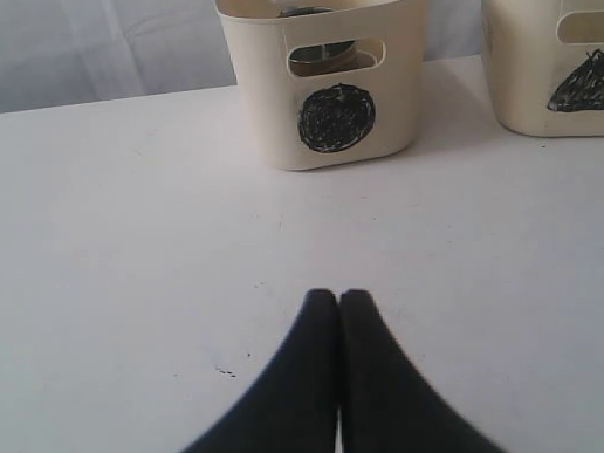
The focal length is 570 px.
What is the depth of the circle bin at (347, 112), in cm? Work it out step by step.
Real size ≈ 15.9 cm
Edges: (234, 70), (423, 43)
Apparent size = √((423 − 234)² + (70 − 43)²) = 191 px
Depth = focal length × real size ÷ apparent size = 570 × 15.9 ÷ 191 = 47.5 cm
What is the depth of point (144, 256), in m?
0.44
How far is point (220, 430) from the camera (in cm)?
7.0
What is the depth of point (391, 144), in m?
0.52
